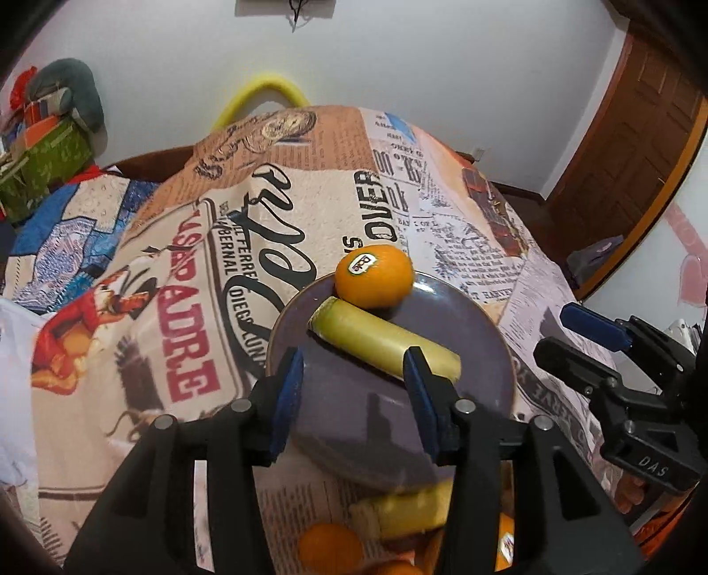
Question: How far does the camera sit from the printed cloth near 177,309? In cm, please. No need to be exact.
Answer: 18 centimetres

Question: Estimate how far from the lens the spot at pixel 347,263 is. In cm, please. No need to be exact.
Answer: 21 centimetres

Question: The printed cloth near 177,309 from the spot at pixel 347,263, distance? In cm, please. No need to be exact.
Answer: 14 centimetres

Question: What's the distance from my viewpoint to the spot at pixel 406,478? In cm, please. No need to be exact.
Answer: 13 centimetres

Question: camera to the spot at pixel 170,154 longer than camera to the spot at pixel 277,501? (yes/no)
Answer: Yes

